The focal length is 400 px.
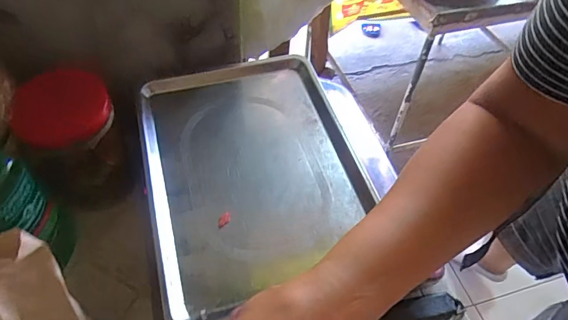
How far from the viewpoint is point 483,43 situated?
6.567 ft

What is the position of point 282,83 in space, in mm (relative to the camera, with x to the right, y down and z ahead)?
(-2, -103, 531)

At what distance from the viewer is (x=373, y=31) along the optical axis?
2.037 metres

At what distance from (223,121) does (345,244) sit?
0.849ft

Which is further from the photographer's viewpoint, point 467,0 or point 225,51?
point 467,0

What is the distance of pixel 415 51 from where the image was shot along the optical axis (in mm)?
2029

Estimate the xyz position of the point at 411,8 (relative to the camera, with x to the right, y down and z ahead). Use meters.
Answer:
(0.313, -0.374, 0.982)

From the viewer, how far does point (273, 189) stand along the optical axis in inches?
17.68

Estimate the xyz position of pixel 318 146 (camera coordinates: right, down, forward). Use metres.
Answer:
(0.041, -0.016, 0.480)

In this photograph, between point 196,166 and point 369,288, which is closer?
point 369,288

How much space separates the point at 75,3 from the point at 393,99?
1.556 meters

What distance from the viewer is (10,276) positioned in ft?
0.957

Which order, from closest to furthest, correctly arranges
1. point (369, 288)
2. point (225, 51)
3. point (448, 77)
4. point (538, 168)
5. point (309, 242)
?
point (369, 288), point (538, 168), point (309, 242), point (225, 51), point (448, 77)

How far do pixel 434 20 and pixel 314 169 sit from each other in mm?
653

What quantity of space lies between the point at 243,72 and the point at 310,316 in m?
0.350

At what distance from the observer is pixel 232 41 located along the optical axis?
1.764 feet

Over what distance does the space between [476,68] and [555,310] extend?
1.674m

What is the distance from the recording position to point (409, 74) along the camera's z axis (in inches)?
76.50

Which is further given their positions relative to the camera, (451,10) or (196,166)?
(451,10)

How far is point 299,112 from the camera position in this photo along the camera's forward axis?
1.662 feet

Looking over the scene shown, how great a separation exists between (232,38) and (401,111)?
2.483 ft

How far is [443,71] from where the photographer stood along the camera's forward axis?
6.493 feet

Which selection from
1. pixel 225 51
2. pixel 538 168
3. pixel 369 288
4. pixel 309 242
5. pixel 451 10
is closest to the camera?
pixel 369 288
